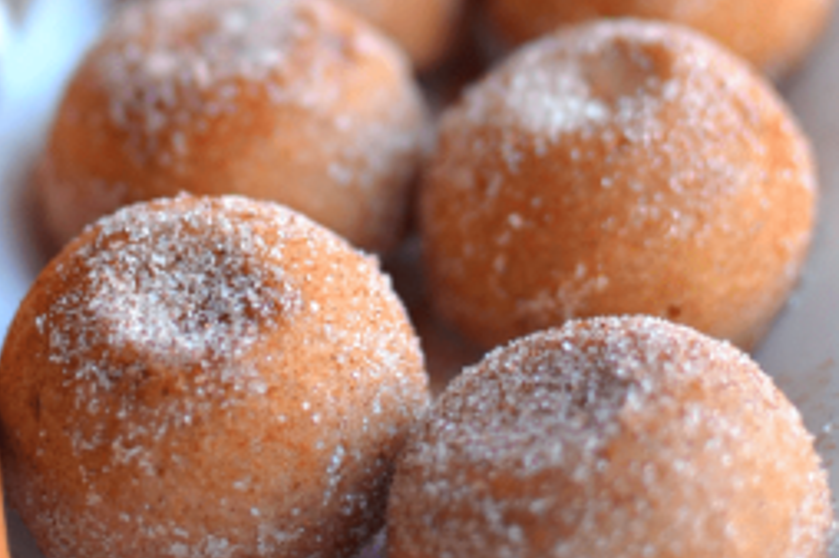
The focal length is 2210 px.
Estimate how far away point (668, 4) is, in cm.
29.2
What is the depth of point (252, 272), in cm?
23.6
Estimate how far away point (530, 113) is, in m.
0.264
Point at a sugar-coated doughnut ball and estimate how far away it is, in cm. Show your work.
Pixel: (206, 401)
Endpoints: (8, 487), (404, 315)
Size in the image = √((404 - 8)² + (487 - 315)²) = 432 px
True size ≈ 4.5 cm
Distance from the camera = focal length × true size / size in the image = 2210 × 4.5 / 432 = 23.0 cm
